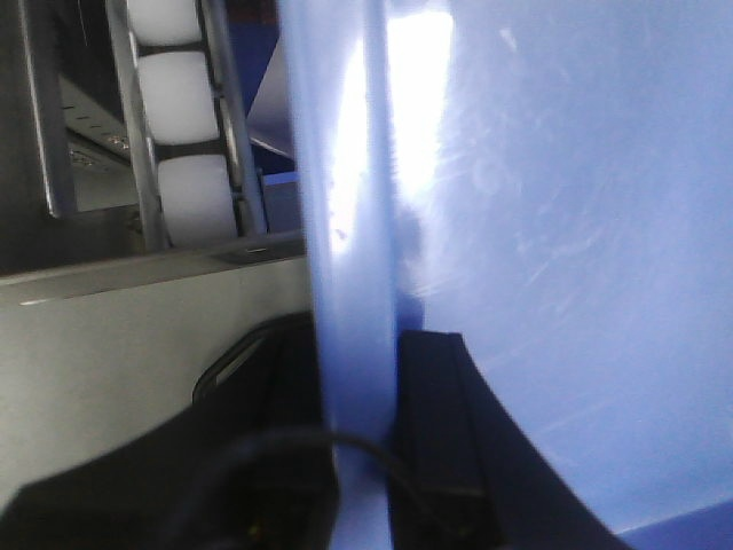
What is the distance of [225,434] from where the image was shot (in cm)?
7.5

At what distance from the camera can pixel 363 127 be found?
0.085m

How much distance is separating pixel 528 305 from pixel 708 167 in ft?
0.194

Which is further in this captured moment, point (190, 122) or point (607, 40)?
point (190, 122)

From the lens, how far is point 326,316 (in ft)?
0.316

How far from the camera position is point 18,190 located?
21.3 cm

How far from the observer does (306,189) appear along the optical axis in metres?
0.088

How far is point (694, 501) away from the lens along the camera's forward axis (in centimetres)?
19.1

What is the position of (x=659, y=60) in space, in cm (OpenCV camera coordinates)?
(7.3, -4.5, 13.5)

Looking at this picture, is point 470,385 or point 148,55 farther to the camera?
point 148,55

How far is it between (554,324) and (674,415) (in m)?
0.057

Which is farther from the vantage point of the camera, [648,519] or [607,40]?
[648,519]

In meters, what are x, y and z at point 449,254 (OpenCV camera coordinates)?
(0.024, 0.001, 0.137)

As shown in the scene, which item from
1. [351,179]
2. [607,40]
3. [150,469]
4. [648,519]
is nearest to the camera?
[150,469]

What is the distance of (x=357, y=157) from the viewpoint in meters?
0.086

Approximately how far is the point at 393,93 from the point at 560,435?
0.111 m

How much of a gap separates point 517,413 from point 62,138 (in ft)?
0.658

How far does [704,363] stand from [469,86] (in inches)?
4.49

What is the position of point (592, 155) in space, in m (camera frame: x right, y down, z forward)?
(0.058, -0.023, 0.138)

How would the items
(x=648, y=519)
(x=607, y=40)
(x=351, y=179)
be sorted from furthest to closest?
(x=648, y=519), (x=607, y=40), (x=351, y=179)

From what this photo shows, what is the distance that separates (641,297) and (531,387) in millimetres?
39

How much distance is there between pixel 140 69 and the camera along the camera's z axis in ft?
0.670

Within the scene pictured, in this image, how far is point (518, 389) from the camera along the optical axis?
157mm
